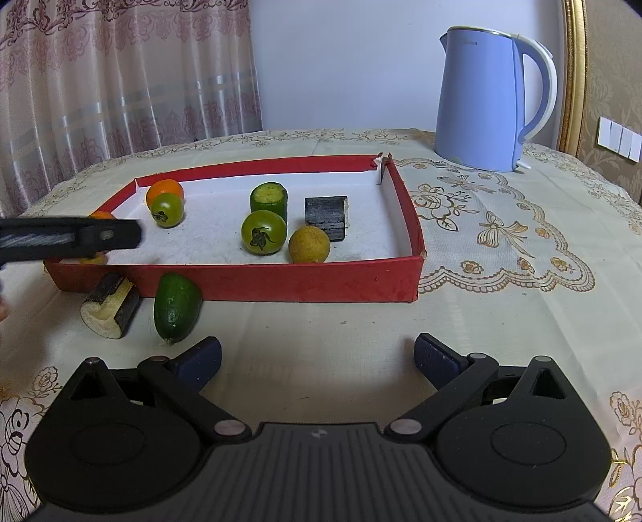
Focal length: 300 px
**Question:** Suppose the blue kettle at 482,131 and the green round fruit at 264,231 traded spots. Would the blue kettle at 482,131 then be farther from the camera than the green round fruit at 264,231?
**Answer:** no

**Question:** Suppose two grippers wait at opposite side edges of the image. Which one, right or left, has the longer reach to the blue kettle at 482,131?
**Answer:** left

**Question:** Using screen coordinates where y increases downward, is the dy needed to move a cursor from the green round fruit at 264,231 to the blue kettle at 482,131 negative or positive?
**Answer:** negative

**Question:** In the camera's view, which way would the green round fruit at 264,231 need to slide to line up with the blue kettle at 482,131: right or left?
**Answer:** right

